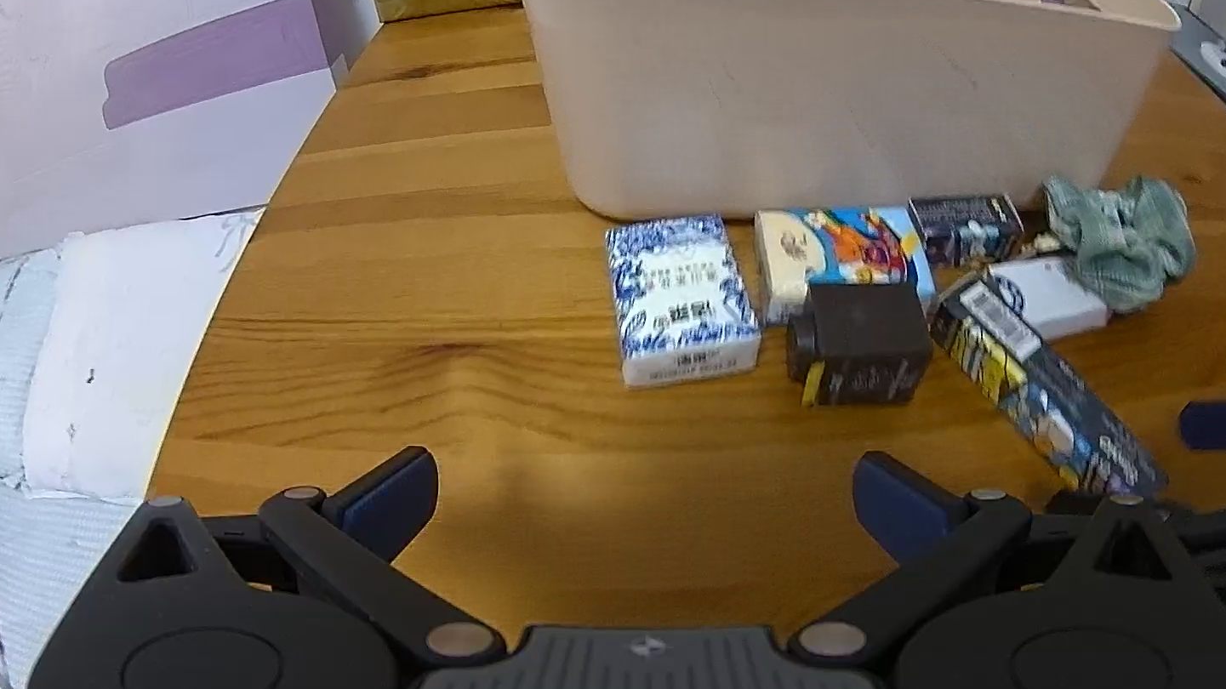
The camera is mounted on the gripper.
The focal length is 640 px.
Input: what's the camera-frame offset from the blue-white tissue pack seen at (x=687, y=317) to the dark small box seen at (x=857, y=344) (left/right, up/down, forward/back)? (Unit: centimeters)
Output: Right 5.4 cm, down 0.8 cm, back 2.1 cm
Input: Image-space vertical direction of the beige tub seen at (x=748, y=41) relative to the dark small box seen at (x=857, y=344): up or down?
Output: Up
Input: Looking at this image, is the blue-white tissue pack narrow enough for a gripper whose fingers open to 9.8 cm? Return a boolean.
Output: True
